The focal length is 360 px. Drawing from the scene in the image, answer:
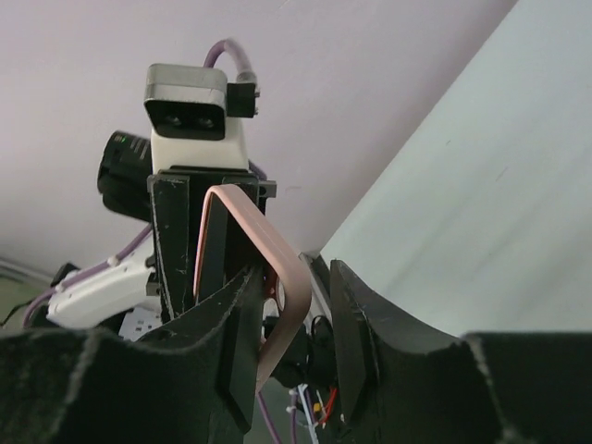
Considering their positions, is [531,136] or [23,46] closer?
[531,136]

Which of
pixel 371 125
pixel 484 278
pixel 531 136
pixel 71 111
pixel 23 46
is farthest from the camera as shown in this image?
pixel 371 125

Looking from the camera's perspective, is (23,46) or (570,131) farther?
(23,46)

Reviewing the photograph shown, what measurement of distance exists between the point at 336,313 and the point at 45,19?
0.630 meters

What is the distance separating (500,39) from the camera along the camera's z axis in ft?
1.975

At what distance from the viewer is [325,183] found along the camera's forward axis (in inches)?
30.64

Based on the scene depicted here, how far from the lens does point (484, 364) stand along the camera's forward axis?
32 mm

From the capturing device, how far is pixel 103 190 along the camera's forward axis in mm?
297

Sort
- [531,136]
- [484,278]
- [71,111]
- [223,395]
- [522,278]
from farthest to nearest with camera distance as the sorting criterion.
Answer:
[71,111] > [531,136] > [484,278] > [522,278] > [223,395]

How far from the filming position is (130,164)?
0.291 meters

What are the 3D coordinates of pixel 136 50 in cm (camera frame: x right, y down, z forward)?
(-25.3, -26.9, 55.3)

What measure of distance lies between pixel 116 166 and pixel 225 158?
12.0 centimetres

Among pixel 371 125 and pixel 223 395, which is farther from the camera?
pixel 371 125

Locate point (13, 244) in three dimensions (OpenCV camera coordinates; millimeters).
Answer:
(-538, 38, 671)

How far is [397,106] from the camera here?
0.736 m

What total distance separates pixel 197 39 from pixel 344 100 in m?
0.287

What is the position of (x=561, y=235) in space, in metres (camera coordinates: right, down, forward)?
(0.286, 0.012, 0.392)

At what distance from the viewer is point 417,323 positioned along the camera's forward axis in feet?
0.270

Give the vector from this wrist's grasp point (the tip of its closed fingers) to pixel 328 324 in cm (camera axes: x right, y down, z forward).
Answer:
(5.0, 15.4, 47.1)

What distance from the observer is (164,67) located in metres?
0.188

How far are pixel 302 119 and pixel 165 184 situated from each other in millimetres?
533

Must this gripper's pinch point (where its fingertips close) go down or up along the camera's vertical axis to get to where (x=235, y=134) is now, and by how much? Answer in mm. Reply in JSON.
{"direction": "up", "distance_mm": 72}

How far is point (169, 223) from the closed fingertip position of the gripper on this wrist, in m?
0.095

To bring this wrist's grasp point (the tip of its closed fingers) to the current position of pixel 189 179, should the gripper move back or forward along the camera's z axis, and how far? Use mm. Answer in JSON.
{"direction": "forward", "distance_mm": 60}

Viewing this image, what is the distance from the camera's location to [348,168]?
0.774 metres

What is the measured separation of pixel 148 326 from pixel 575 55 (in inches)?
26.26

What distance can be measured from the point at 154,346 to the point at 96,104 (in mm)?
636
